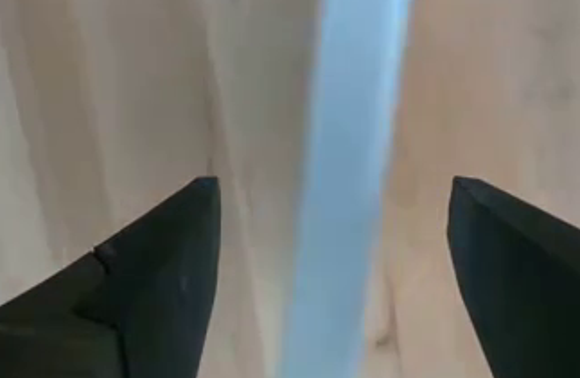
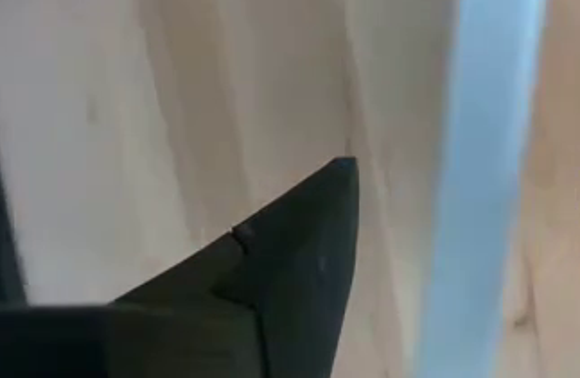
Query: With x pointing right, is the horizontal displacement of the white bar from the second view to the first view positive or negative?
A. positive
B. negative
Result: B.
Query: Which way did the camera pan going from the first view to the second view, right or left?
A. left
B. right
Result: A.
